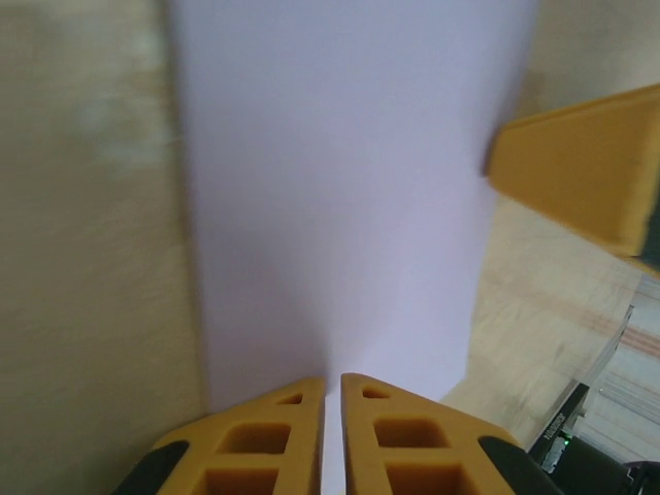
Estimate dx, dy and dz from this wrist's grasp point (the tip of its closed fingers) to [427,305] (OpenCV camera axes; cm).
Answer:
(2.9, -1.6, 2.6)

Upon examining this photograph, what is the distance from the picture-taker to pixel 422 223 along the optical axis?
0.10m

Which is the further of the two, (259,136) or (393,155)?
(393,155)

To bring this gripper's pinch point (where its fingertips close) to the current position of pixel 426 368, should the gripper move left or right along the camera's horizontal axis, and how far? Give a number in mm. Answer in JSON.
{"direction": "right", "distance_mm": 33}

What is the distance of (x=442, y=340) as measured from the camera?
13.7cm

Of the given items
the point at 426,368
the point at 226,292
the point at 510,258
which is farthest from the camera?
the point at 510,258

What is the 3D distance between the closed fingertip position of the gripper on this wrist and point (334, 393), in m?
0.008

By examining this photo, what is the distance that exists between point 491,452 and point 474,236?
7.8 cm

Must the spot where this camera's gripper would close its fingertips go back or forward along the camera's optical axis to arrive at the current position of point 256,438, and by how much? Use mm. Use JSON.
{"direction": "back", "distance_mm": 21}

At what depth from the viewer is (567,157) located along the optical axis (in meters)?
0.10

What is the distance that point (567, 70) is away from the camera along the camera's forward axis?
132 mm

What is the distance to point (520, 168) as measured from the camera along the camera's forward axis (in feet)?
0.35

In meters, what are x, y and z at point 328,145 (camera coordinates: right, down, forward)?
(0.000, -0.018, 0.072)

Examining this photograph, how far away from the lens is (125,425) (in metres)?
0.06

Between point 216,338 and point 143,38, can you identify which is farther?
point 216,338

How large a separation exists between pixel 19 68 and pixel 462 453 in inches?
2.87

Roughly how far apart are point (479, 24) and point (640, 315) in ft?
2.23

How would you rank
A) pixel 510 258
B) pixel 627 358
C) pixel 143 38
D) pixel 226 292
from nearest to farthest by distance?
pixel 143 38, pixel 226 292, pixel 510 258, pixel 627 358

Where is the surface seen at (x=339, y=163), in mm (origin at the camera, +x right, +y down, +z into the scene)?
(3, -15, 75)

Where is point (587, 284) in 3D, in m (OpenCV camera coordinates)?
(0.181, 0.027, 0.275)

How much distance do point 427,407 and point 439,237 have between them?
0.05 metres

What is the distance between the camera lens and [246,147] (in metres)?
0.06

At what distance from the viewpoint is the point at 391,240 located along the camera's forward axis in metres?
0.10

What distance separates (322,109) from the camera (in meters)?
0.07

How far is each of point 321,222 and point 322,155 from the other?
13 mm

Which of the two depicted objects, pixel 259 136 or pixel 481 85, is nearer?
pixel 259 136

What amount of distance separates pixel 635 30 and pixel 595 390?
596 millimetres
